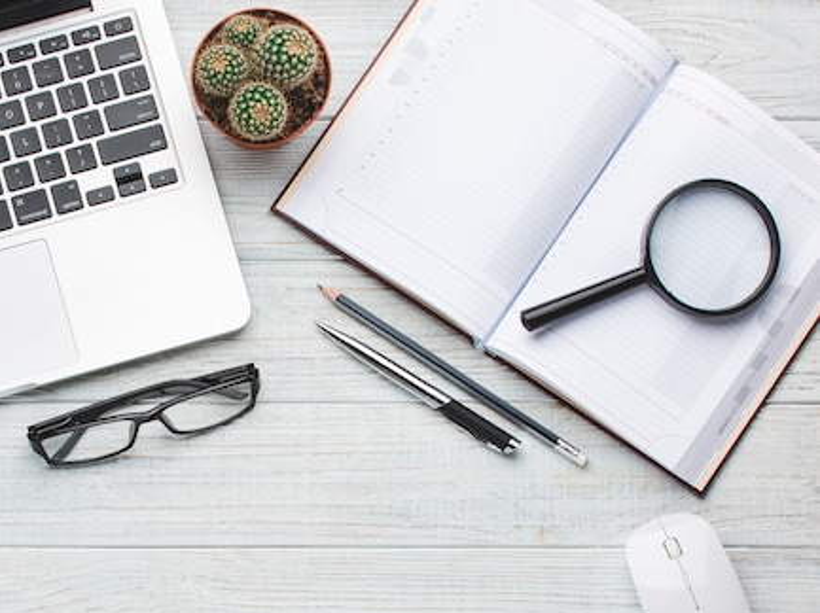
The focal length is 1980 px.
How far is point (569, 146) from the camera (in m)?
1.187
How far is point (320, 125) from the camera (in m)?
1.200
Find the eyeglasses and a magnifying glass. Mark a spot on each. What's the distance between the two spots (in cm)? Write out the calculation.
Eyeglasses: at (141, 409), depth: about 117.6 cm
Magnifying glass: at (694, 256), depth: about 117.9 cm
Difference in the image plane: about 34.3 cm
Depth difference = 117.9 - 117.6 = 0.3 cm
Distance = sqrt(difference in the image plane^2 + depth difference^2) = sqrt(34.3^2 + 0.3^2) = 34.3 cm
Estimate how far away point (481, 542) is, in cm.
118.4
